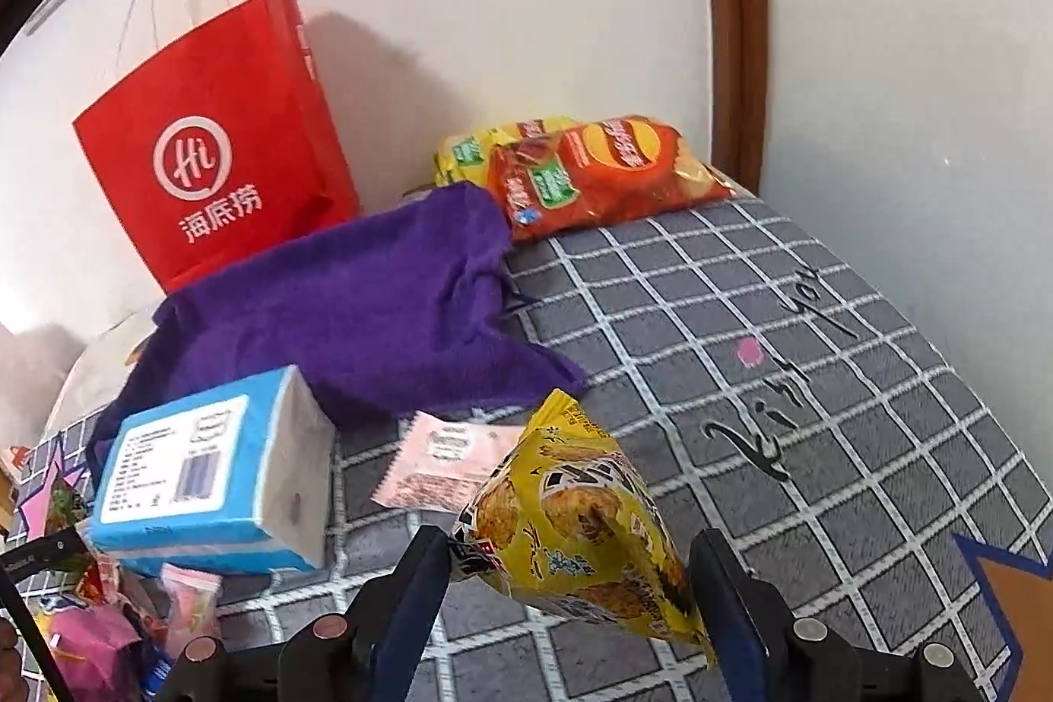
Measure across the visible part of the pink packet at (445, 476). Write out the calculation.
Actual size: about 4.3 cm
Endpoints: (441, 512), (453, 422)
Size in pixels = sqrt((453 - 441)^2 + (512 - 422)^2) = 91 px
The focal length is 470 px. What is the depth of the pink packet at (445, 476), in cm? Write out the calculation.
Depth = focal length * actual size / size in pixels = 470 * 4.3 / 91 = 22.2 cm
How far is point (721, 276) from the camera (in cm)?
30.5
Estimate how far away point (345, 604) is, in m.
0.18
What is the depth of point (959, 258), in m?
0.29
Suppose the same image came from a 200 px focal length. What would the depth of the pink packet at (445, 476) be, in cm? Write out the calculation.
Depth = focal length * actual size / size in pixels = 200 * 4.3 / 91 = 9.5 cm
